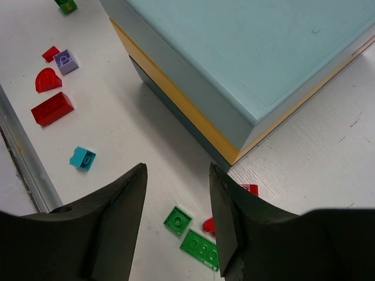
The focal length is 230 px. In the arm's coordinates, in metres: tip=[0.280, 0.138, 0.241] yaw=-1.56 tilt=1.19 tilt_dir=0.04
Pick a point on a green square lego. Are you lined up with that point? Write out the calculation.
Green square lego: pixel (177, 220)
Where the gripper would land if lowered vertically: (193, 196)
Gap right in the image ≈ -0.024 m
Gap up in the image ≈ -0.036 m
Image right, in the arm's axes = (cos(yaw), sin(yaw)) = (cos(-1.56), sin(-1.56)) = (0.011, -1.000)
Image up, in the arm's axes = (-sin(yaw), cos(yaw)) = (1.000, 0.011)
Move = gap right × image right + gap up × image up = -0.024 × (0.011, -1.000) + (-0.036) × (1.000, 0.011) = (-0.036, 0.024) m
Goal = tip + move = (0.280, 0.138) + (-0.036, 0.024) = (0.244, 0.162) m
Distance to move = √((-0.036)² + 0.024²) = 0.043 m
Lined up (within 0.02 m)? 0.043 ≥ 0.02, so no
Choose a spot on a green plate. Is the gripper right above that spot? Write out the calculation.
Green plate: pixel (203, 249)
Where the gripper would land if lowered vertically: (193, 196)
Gap right in the image ≈ 0.015 m
Gap up in the image ≈ -0.075 m
Image right, in the arm's axes = (cos(yaw), sin(yaw)) = (cos(-1.56), sin(-1.56)) = (0.011, -1.000)
Image up, in the arm's axes = (-sin(yaw), cos(yaw)) = (1.000, 0.011)
Move = gap right × image right + gap up × image up = 0.015 × (0.011, -1.000) + (-0.075) × (1.000, 0.011) = (-0.075, -0.016) m
Goal = tip + move = (0.280, 0.138) + (-0.075, -0.016) = (0.205, 0.122) m
Distance to move = √((-0.075)² + (-0.016)²) = 0.077 m
Lined up (within 0.02 m)? 0.077 ≥ 0.02, so no
